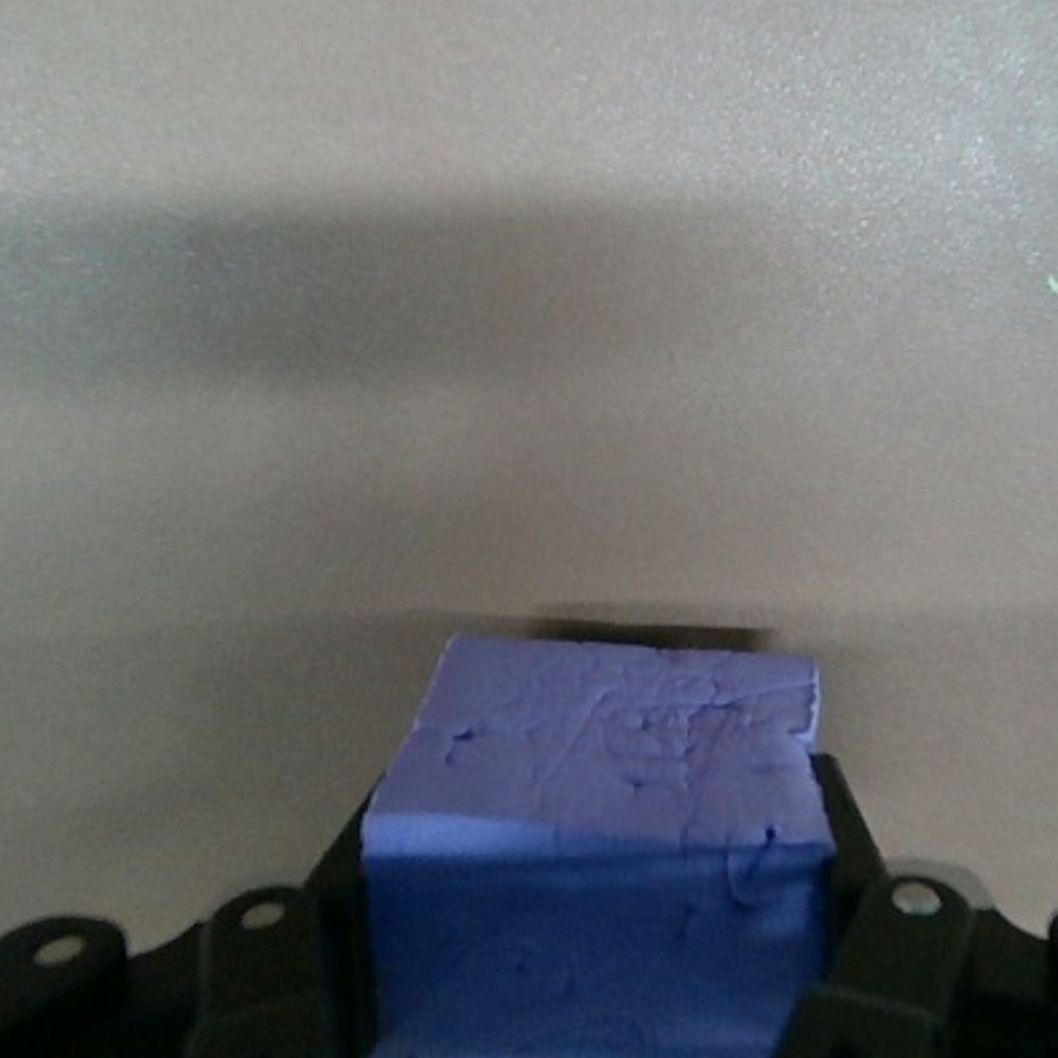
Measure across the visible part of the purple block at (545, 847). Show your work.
Actual size: about 5.4 cm
Endpoints: (363, 847), (831, 847)
Size in pixels = 831 - 363 = 468 px
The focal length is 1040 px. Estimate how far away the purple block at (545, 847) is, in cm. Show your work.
Distance from the camera = focal length * actual size / size in pixels = 1040 * 5.4 / 468 = 12.0 cm
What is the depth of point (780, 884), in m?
0.12
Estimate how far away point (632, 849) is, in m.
0.12
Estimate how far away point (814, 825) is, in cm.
12.3
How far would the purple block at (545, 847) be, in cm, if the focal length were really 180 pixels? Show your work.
Distance from the camera = focal length * actual size / size in pixels = 180 * 5.4 / 468 = 2.1 cm
